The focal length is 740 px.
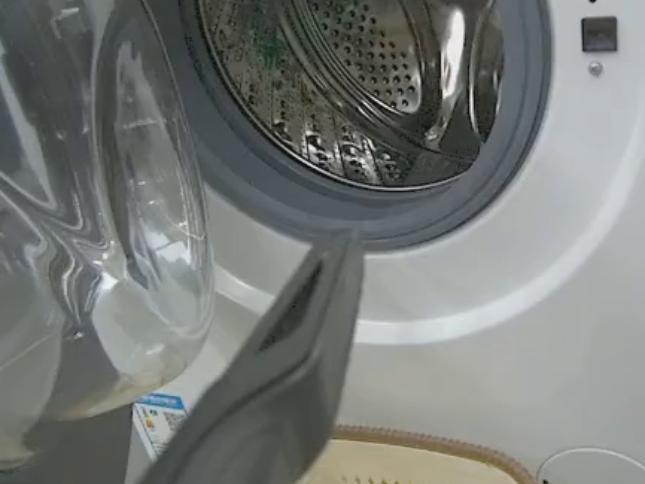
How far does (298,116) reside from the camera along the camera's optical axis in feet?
2.612

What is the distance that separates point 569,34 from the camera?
43.9cm

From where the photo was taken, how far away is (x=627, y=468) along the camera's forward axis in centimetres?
56.8

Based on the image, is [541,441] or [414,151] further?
[414,151]

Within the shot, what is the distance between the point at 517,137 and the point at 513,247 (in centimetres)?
8.9

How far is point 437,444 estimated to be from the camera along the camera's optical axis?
2.055ft

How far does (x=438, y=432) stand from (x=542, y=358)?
5.39 inches

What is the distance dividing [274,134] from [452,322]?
25.4cm

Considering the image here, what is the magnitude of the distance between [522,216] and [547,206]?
0.023 m

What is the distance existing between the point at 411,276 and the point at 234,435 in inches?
20.45

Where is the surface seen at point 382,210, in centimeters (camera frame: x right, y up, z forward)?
(4.8, 2.6, 59.5)

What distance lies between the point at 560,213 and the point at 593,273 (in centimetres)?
4.8

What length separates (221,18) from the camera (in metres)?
0.678

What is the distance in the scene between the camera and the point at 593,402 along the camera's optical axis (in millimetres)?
552

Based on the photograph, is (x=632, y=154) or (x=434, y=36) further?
(x=434, y=36)

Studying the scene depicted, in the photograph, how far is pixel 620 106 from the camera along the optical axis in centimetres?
44.3

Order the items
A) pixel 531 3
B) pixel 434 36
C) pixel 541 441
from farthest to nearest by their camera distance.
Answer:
1. pixel 434 36
2. pixel 541 441
3. pixel 531 3

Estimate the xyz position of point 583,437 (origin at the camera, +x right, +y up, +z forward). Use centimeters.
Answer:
(21.0, -16.0, 57.4)

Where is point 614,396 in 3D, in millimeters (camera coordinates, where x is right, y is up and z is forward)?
(223, -121, 539)

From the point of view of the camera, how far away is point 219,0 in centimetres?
67.2

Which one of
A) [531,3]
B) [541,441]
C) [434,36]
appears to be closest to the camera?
[531,3]

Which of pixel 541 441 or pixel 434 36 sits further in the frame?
pixel 434 36

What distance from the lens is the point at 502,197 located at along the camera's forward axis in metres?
0.522
